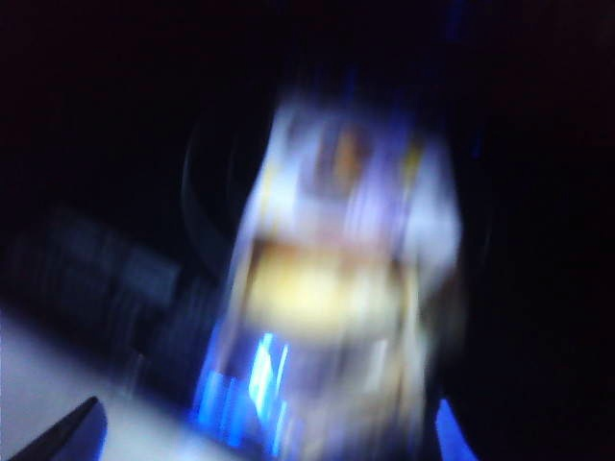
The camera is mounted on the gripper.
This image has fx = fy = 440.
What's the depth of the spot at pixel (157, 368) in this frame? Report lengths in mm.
~155 millimetres.

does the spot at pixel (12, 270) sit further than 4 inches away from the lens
Yes.

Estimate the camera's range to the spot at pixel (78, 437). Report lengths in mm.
~80 millimetres.

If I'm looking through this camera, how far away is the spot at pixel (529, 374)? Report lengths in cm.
~18.3 centimetres.

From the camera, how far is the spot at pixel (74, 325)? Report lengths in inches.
~6.2 inches.

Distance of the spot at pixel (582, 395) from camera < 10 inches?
Yes.

